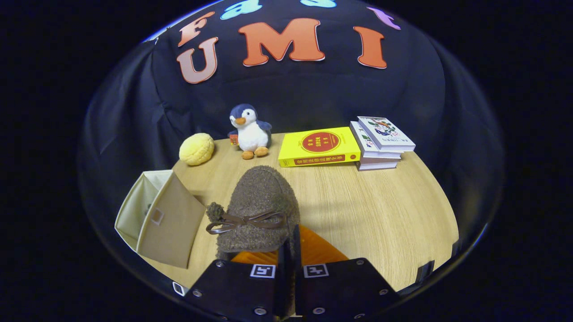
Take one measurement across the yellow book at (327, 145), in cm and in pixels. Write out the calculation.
Actual span: about 26.0 cm
Edge pixels: (280, 150), (357, 143)
Span in the image = sqrt((357 - 280)^2 + (150 - 143)^2) = 77 px
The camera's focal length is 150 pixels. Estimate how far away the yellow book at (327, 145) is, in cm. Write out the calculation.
Distance = focal length * actual span / span in the image = 150 * 26.0 / 77 = 50.6 cm
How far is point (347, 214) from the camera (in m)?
0.33
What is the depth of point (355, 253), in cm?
24.5
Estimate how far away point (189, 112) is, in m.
0.76
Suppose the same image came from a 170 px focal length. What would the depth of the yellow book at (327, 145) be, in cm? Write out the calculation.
Distance = focal length * actual span / span in the image = 170 * 26.0 / 77 = 57.4 cm
